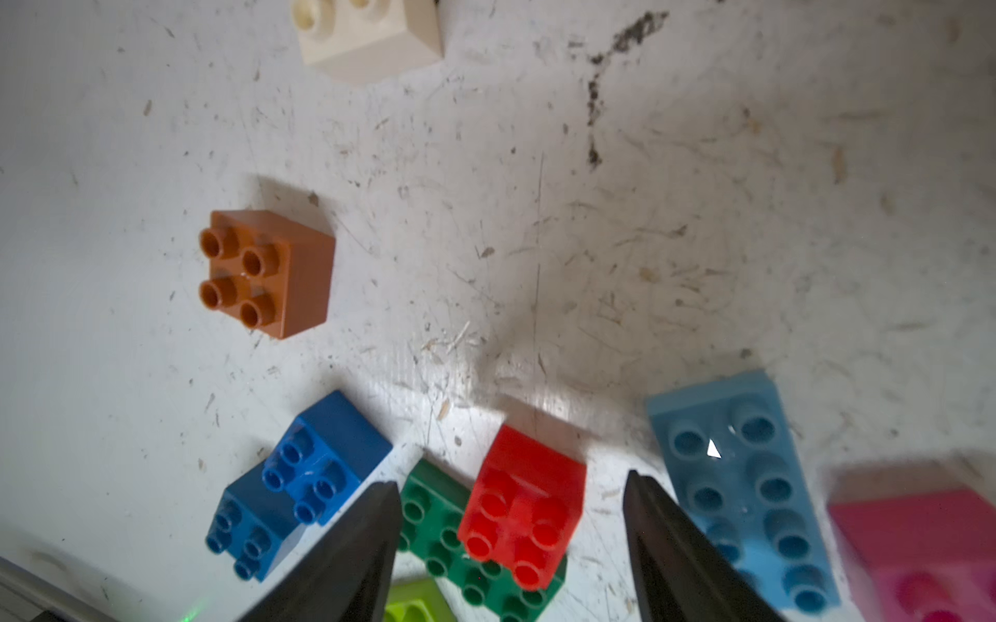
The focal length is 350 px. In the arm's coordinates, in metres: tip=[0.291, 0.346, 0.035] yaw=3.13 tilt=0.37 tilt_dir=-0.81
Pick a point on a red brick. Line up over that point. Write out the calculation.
Red brick: pixel (525, 519)
Where the gripper would land: (516, 476)
Error right in the image ≈ 0.004 m
Error up in the image ≈ -0.012 m
Image right, in the arm's axes = (cos(yaw), sin(yaw)) = (cos(3.13), sin(3.13)) = (-1.000, 0.012)
Image up, in the arm's axes = (-sin(yaw), cos(yaw)) = (-0.012, -1.000)
Move = error right * image right + error up * image up = 0.004 * (-1.000, 0.012) + (-0.012) * (-0.012, -1.000) = (-0.004, 0.012) m
Target = tip + move = (0.291, 0.346) + (-0.004, 0.012) = (0.287, 0.358) m
Length of the move = sqrt((-0.004)^2 + 0.012^2) = 0.013 m
Lined up already (within 0.02 m)? 0.013 < 0.02, so yes
